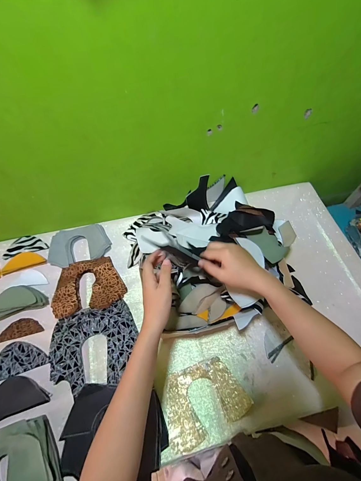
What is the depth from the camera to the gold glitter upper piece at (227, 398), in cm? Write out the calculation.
Opposite edges: (170, 446), (248, 394)
True size across the view ≈ 20.4 cm
Size in the image = √((248 − 170)² + (446 − 394)²) = 94 px
Focal length ≈ 220 px
Distance from the camera = focal length × true size ÷ size in the image = 220 × 20.4 ÷ 94 = 47.7 cm
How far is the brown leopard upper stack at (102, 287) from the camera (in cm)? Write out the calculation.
Opposite edges: (51, 305), (126, 287)
True size across the view ≈ 20.6 cm
Size in the image = √((126 − 51)² + (305 − 287)²) = 77 px
Distance from the camera = focal length × true size ÷ size in the image = 220 × 20.6 ÷ 77 = 58.9 cm
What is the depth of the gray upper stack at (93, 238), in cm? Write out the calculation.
Opposite edges: (47, 259), (111, 242)
True size across the view ≈ 19.1 cm
Size in the image = √((111 − 47)² + (259 − 242)²) = 66 px
Distance from the camera = focal length × true size ÷ size in the image = 220 × 19.1 ÷ 66 = 63.7 cm
